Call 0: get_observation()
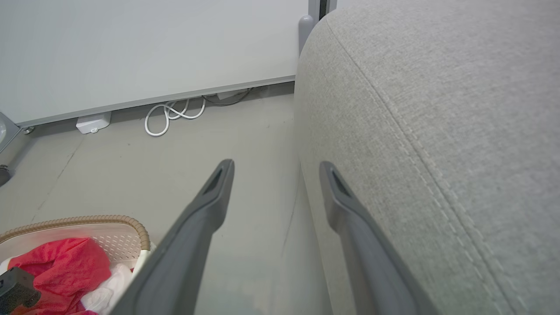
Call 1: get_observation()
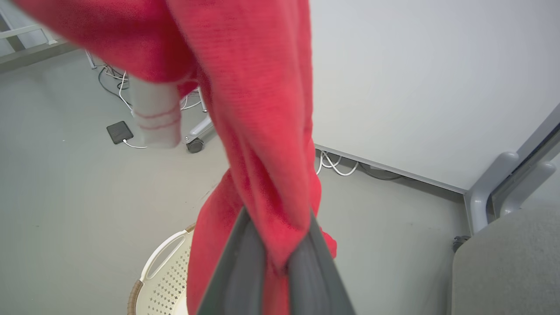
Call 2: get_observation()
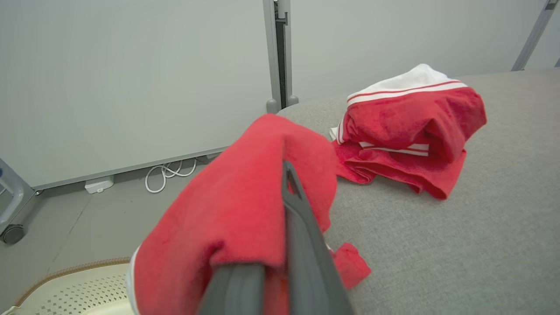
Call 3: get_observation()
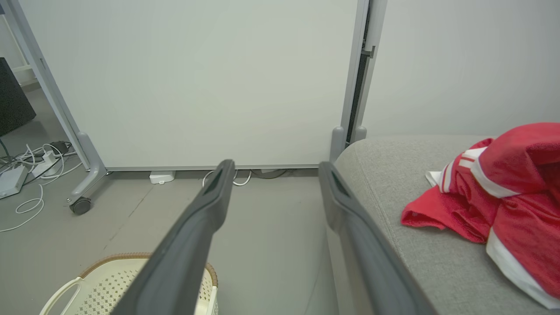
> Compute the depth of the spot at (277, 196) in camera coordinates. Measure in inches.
32.2 in
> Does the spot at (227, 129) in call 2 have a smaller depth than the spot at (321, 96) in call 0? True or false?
false
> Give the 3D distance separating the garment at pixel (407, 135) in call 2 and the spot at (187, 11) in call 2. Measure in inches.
24.3 in
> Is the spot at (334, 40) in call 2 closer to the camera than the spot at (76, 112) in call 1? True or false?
true
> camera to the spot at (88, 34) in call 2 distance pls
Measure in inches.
20.8 in
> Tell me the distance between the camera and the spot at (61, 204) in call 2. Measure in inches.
30.5 in
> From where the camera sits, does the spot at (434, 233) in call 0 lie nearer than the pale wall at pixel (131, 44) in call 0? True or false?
true
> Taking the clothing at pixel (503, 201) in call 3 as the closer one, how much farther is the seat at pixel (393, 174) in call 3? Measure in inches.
5.5 in
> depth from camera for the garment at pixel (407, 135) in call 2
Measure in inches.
8.5 in
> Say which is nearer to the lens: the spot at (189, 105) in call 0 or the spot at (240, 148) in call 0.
the spot at (240, 148) in call 0
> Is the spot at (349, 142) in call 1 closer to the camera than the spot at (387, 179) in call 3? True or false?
false
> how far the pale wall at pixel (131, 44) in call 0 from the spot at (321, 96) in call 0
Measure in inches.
21.9 in
